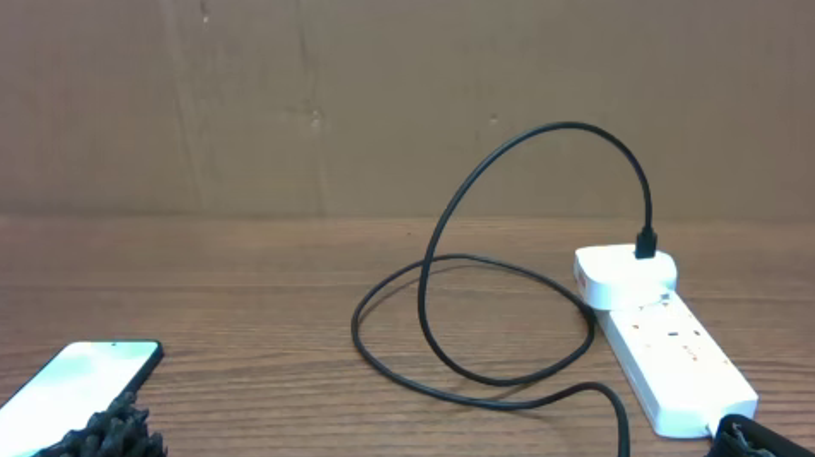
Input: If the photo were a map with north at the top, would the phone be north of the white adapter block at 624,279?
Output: No
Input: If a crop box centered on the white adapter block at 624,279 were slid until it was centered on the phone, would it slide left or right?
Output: Left
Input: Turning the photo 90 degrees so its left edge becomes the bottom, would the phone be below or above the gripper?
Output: Below
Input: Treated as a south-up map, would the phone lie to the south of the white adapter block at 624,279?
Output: No
